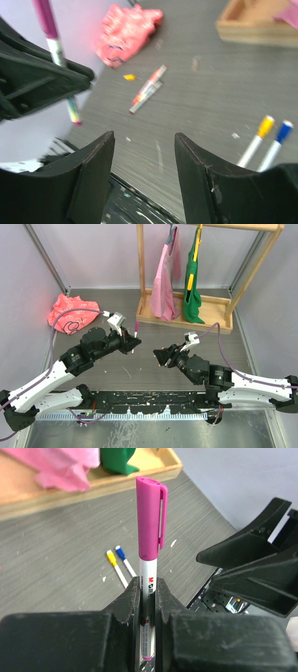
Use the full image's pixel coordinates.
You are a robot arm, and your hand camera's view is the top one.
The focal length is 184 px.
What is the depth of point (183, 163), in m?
0.108
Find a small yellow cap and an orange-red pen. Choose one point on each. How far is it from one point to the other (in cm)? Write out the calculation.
Small yellow cap: pixel (129, 77), depth ≈ 61.8 cm
Orange-red pen: pixel (154, 76), depth ≈ 55.7 cm
Offset in the image plane ≈ 8.3 cm
Depth offset = 61.8 - 55.7 = 6.1 cm
Distance = √(offset in the image plane² + depth offset²) = √(8.3² + 6.1²) = 10.3 cm
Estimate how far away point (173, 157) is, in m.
0.415
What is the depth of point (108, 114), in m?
0.618
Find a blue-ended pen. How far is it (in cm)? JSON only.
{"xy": [275, 140], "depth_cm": 31.4}
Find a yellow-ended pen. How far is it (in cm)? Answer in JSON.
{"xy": [257, 139], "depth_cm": 32.6}
